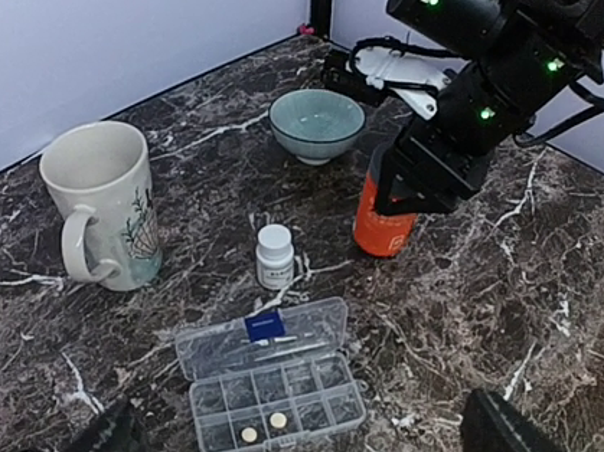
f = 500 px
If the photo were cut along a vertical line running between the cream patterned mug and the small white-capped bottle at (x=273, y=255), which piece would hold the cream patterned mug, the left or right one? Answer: left
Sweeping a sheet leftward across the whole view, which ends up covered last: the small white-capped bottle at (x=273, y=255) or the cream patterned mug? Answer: the cream patterned mug
